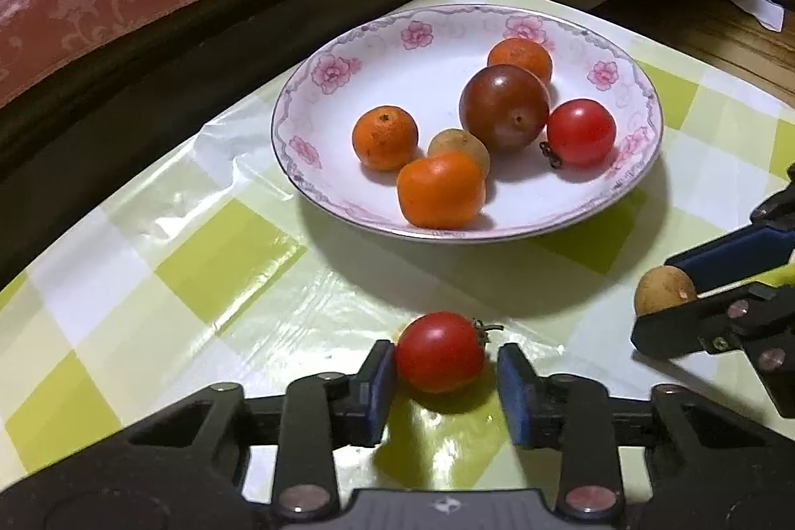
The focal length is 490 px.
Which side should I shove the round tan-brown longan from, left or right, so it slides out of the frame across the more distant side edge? right
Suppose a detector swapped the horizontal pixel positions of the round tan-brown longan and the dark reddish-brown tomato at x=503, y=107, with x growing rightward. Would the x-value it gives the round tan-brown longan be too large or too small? too small
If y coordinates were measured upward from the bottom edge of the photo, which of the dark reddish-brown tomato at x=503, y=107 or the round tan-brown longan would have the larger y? the dark reddish-brown tomato
